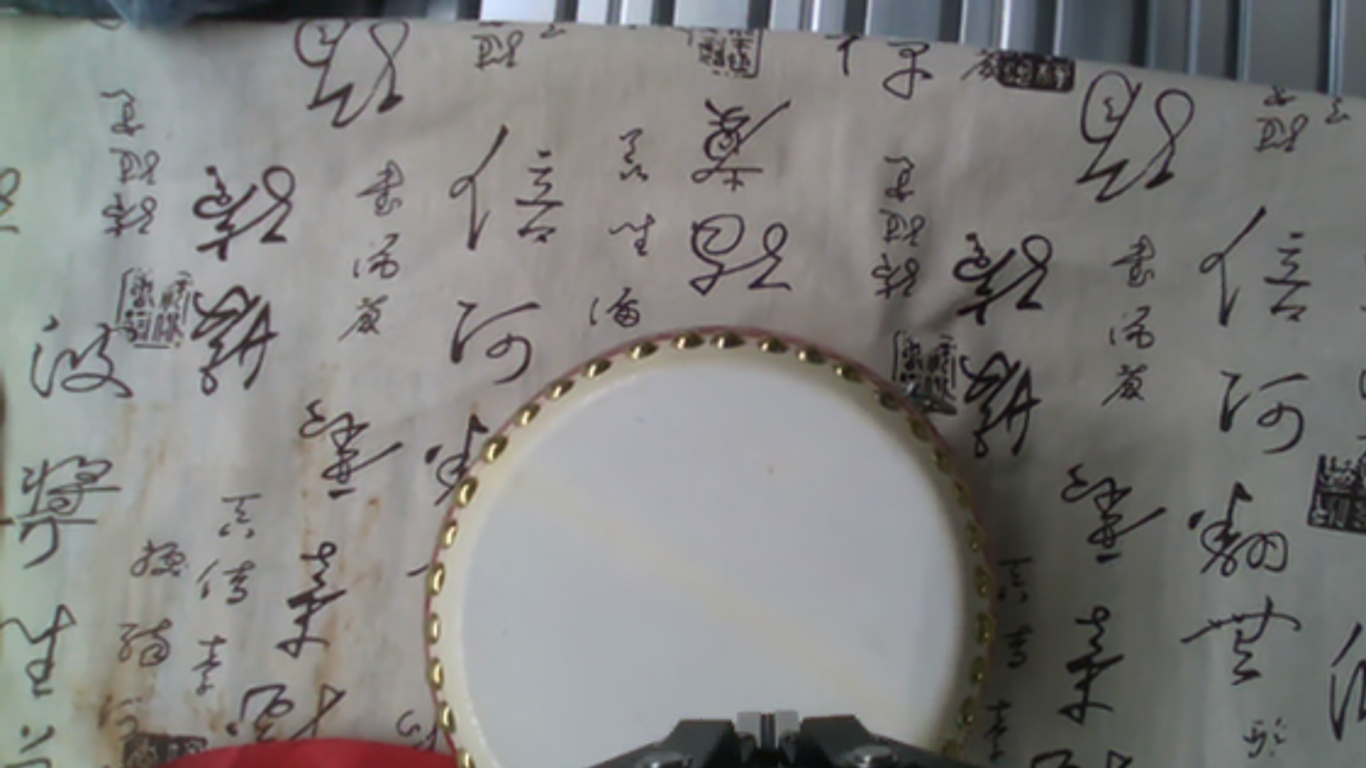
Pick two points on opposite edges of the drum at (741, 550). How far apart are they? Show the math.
Actual size ≈ 15.5 cm
Edge pixels: (428, 582), (979, 527)
Size in pixels = √((979 − 428)² + (582 − 527)²) = 554 px
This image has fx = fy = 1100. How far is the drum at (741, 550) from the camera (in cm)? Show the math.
Distance = focal length × actual size ÷ size in pixels = 1100 × 15.5 ÷ 554 = 30.8 cm
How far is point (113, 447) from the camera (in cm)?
41.4
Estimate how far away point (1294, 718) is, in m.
0.413
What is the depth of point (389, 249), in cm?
42.5
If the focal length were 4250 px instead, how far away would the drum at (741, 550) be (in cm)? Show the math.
Distance = focal length × actual size ÷ size in pixels = 4250 × 15.5 ÷ 554 = 118.9 cm
